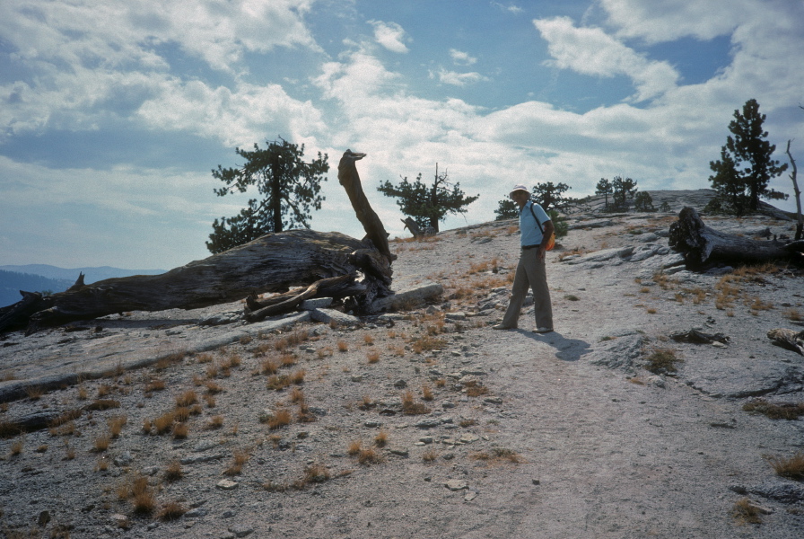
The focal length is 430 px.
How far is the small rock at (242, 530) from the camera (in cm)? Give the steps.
Opposite edges: (228, 528), (252, 531)
Real size ≈ 21.1 cm
Size in pixels = sqrt((252 - 228)^2 + (531 - 528)^2) = 24 px
Depth = focal length * real size / size in pixels = 430 * 21.1 / 24 = 378.0 cm
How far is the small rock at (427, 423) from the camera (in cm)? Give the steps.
Opposite edges: (414, 424), (440, 423)
Real size ≈ 33.0 cm
Size in pixels = sqrt((440 - 414)^2 + (424 - 423)^2) = 26 px
Depth = focal length * real size / size in pixels = 430 * 33.0 / 26 = 545.8 cm
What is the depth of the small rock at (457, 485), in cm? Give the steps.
Opposite edges: (444, 485), (467, 483)
Real size ≈ 22.2 cm
Size in pixels = sqrt((467 - 444)^2 + (485 - 483)^2) = 23 px
Depth = focal length * real size / size in pixels = 430 * 22.2 / 23 = 415.0 cm
